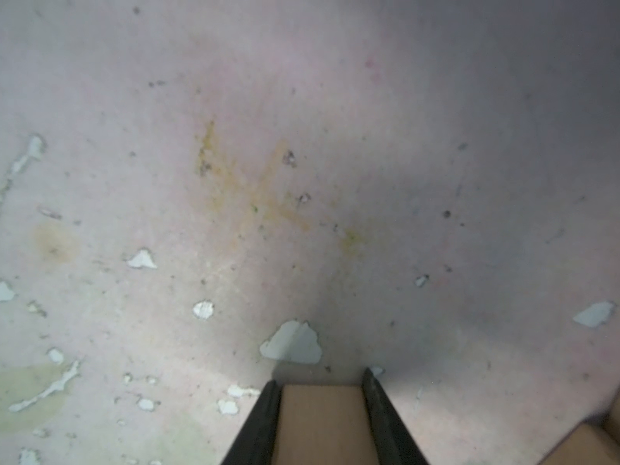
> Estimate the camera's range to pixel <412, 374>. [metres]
0.091 metres
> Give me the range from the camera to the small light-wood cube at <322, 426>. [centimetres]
7.5 centimetres
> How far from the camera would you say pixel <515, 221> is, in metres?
0.074 metres
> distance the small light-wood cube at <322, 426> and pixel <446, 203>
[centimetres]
7.0 centimetres
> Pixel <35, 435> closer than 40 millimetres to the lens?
no
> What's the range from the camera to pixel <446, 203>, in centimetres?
7.3 centimetres
